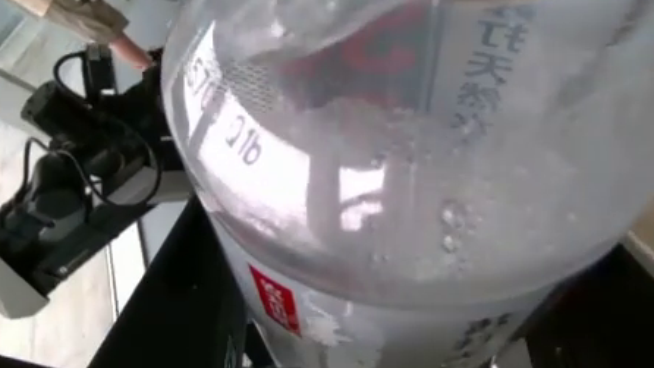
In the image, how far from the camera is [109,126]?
20.23 inches

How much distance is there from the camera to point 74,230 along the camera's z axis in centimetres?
54.7

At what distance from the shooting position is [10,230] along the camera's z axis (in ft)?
1.726

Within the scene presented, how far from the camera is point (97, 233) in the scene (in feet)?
1.837

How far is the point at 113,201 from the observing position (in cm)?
54.0

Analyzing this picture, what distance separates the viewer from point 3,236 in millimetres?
527

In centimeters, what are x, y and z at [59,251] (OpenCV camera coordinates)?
(-30.9, 7.8, 55.4)

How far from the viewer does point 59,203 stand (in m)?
0.521

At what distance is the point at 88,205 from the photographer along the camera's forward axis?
0.538 m

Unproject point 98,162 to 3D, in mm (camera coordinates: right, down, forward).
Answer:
(-247, -24, 518)

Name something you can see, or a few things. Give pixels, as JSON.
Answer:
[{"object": "bottle", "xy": [449, 122]}]
